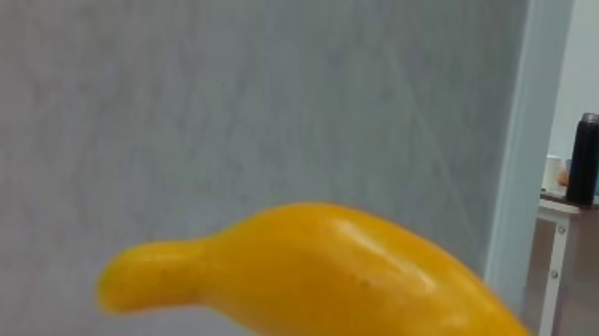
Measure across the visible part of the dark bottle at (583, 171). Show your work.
Actual size ≈ 20.1 cm
Endpoints: (578, 204), (594, 113)
Apparent size = √((594 - 578)² + (204 - 113)²) = 92 px
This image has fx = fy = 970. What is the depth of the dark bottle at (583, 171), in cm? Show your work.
Distance = focal length × actual size / apparent size = 970 × 20.1 / 92 = 211.9 cm
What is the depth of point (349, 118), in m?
0.803
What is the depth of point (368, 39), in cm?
79.8
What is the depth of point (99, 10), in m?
0.623
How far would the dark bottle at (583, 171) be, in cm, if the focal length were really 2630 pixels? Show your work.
Distance = focal length × actual size / apparent size = 2630 × 20.1 / 92 = 574.6 cm
